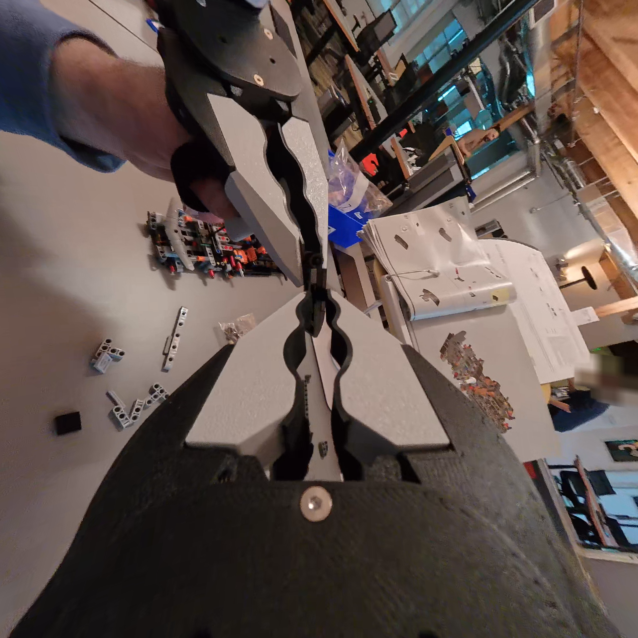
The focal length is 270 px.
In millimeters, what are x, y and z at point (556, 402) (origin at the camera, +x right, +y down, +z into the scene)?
(2659, 932, 2998)

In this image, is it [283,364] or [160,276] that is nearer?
[283,364]

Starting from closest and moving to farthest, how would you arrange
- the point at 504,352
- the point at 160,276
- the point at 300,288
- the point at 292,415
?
the point at 292,415 → the point at 160,276 → the point at 504,352 → the point at 300,288

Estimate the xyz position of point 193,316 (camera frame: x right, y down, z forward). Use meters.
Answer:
(-0.174, -0.003, 0.371)

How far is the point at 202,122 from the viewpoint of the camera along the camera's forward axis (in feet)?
0.411

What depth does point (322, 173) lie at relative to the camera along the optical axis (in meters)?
0.168

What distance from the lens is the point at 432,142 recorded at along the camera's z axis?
363.7 centimetres

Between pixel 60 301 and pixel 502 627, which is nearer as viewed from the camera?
pixel 502 627

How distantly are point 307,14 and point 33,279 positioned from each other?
558.1 cm

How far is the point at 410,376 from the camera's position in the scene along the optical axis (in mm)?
82

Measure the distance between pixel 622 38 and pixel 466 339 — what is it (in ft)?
19.366

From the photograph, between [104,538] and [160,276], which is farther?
[160,276]

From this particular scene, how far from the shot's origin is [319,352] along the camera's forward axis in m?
0.538

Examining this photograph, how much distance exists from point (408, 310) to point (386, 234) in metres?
0.163

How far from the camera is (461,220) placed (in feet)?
1.725

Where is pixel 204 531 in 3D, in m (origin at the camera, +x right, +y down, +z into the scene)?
(-0.020, 0.036, 0.046)

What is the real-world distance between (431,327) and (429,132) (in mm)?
4426

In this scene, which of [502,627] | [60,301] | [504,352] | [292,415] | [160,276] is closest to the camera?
[502,627]

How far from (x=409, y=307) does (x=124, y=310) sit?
0.395m

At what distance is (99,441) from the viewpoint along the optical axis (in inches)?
10.10

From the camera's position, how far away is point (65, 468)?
0.768ft

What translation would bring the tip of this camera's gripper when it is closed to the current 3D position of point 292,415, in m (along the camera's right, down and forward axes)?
(-0.008, 0.040, -0.082)

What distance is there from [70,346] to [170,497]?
0.303 m

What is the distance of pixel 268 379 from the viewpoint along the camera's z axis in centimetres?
8.0

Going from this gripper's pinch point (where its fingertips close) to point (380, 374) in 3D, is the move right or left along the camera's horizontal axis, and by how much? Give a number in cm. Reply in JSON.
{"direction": "right", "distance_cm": 1.8}

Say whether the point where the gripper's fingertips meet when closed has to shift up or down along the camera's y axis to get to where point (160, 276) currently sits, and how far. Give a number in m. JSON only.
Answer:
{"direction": "up", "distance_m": 0.042}

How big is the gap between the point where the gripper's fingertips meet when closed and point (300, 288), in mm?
426
